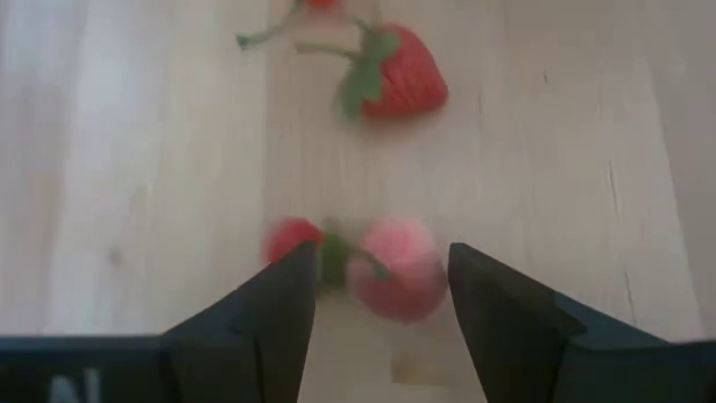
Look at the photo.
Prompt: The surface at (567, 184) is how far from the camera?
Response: Somewhere near 12.9 centimetres.

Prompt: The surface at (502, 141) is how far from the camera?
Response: Somewhere near 13.6 centimetres.

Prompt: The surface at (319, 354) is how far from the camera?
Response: Somewhere near 13.1 centimetres.

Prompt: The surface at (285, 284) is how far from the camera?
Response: Somewhere near 7.4 centimetres.

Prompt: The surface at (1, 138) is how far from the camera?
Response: Somewhere near 17.4 centimetres.

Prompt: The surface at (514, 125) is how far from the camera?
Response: Somewhere near 13.6 centimetres.

